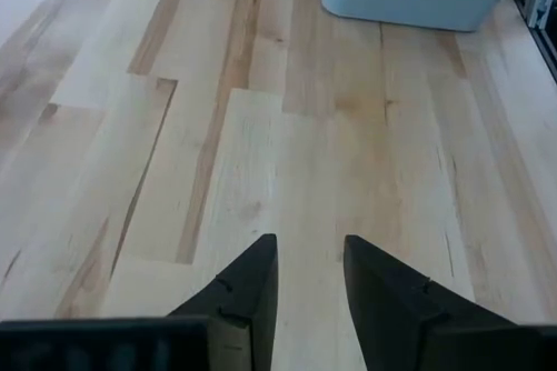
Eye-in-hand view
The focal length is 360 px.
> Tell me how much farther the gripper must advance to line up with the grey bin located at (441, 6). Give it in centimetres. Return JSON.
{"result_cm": 31.0}
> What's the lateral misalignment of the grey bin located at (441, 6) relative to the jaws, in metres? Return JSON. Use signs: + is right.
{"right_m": 0.153}
